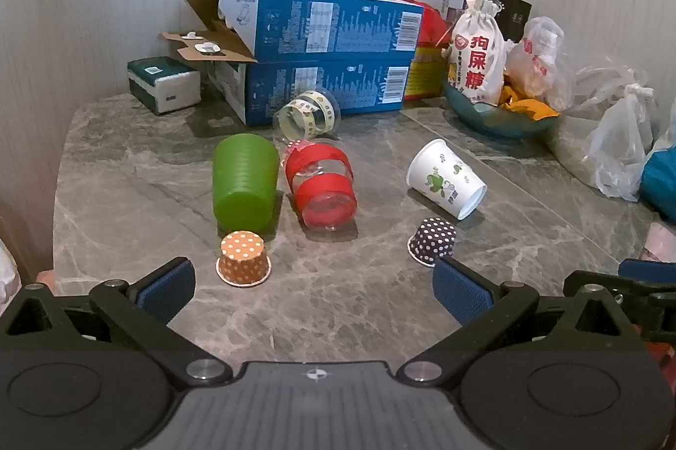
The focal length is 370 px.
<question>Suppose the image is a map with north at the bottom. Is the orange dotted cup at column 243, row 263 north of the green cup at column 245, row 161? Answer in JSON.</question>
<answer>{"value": "yes"}</answer>
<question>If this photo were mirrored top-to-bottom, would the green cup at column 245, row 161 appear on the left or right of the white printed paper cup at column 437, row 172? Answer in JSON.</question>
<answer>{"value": "left"}</answer>
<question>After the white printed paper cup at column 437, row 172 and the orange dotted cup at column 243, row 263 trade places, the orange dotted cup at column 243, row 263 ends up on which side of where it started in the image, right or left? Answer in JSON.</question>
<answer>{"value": "right"}</answer>
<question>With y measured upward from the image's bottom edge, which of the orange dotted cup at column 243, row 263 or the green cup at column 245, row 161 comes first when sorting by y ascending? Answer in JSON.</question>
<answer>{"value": "the orange dotted cup"}</answer>
